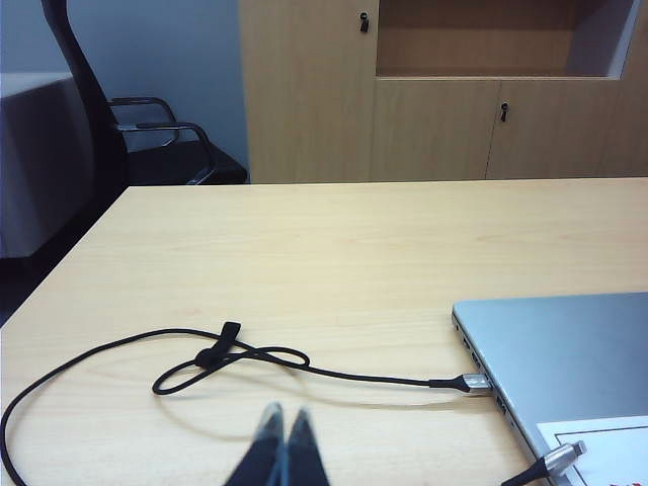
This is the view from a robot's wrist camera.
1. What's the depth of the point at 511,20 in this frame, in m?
2.178 meters
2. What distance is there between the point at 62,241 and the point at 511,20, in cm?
225.9 centimeters
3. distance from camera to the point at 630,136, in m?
2.018 meters
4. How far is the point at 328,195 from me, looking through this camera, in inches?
27.2 inches
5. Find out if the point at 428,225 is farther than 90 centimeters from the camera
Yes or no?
no
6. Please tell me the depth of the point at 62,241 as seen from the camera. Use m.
1.963 meters
